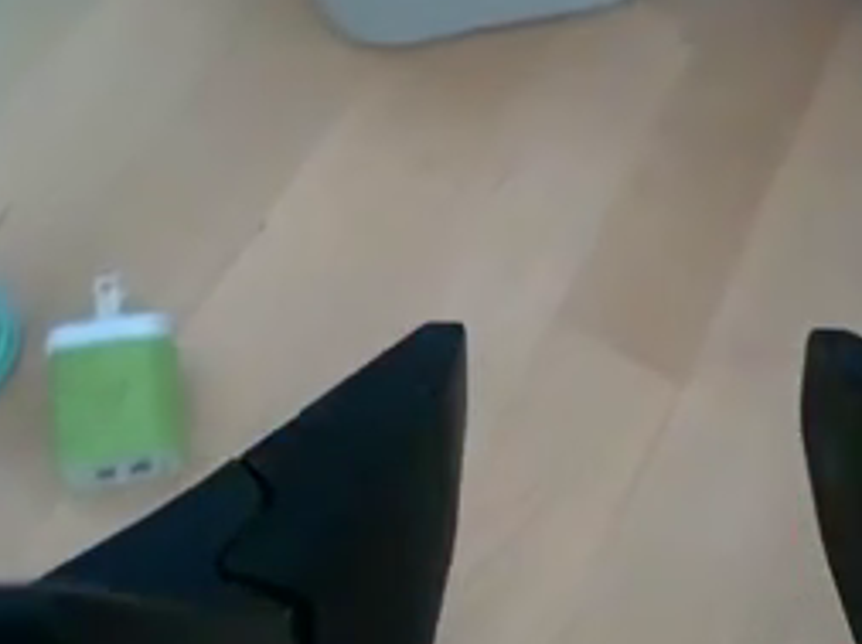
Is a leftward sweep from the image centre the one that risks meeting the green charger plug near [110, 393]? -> yes
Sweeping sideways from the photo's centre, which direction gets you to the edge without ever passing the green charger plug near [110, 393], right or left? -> right
